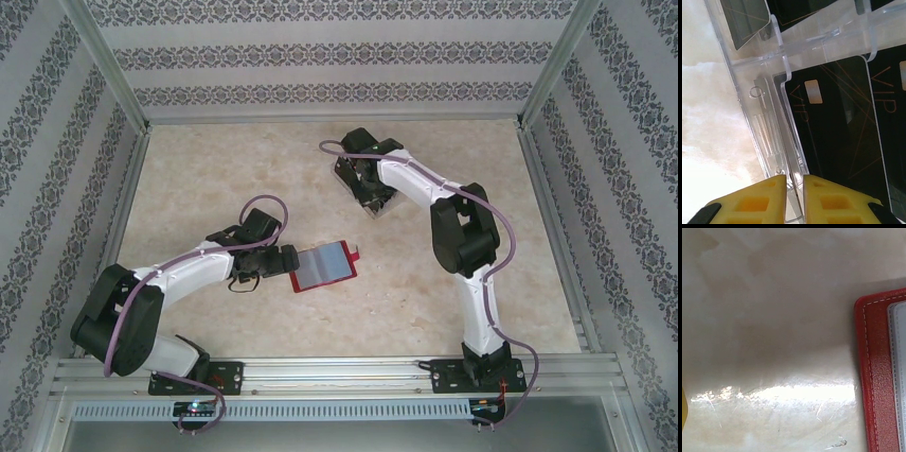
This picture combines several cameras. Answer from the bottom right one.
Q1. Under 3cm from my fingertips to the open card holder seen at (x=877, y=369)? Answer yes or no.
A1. No

